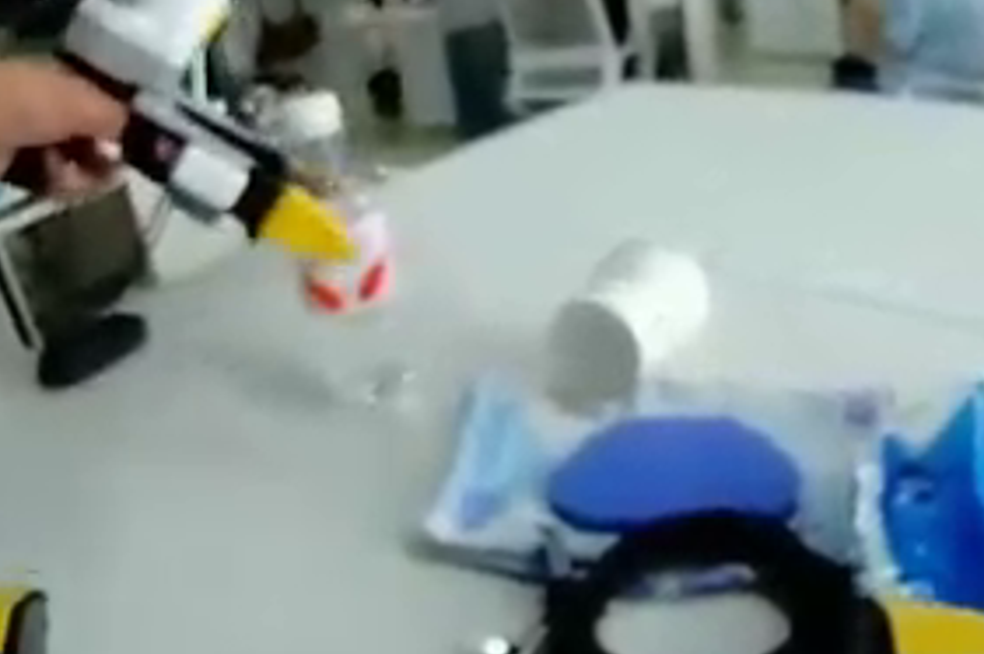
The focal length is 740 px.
Q1. Suppose the picture is drawn on a screen starting at its bottom row. Which shows up first, the paper cup or the blue plastic packet located at (982, 526)?
A1. The blue plastic packet.

Q2. Which side edge of the image is the paper cup not nearer to than the blue plastic packet located at (982, 526), left or right?
A2. Right.

Q3. When painting this scene from back to front, would the blue plastic packet located at (982, 526) be painted before the paper cup?
A3. No.

Q4. If this camera image were flipped horizontally once, which side of the blue plastic packet located at (982, 526) would the paper cup be on: left or right?
A4. Right.

Q5. If a cord tied at the lens exactly reached the blue plastic packet located at (982, 526), would it be too short for the paper cup?
A5. Yes.

Q6. If the image were displayed upside down on a monitor, which of the blue plastic packet located at (982, 526) or the paper cup would a viewer see further down the screen?
A6. The paper cup.

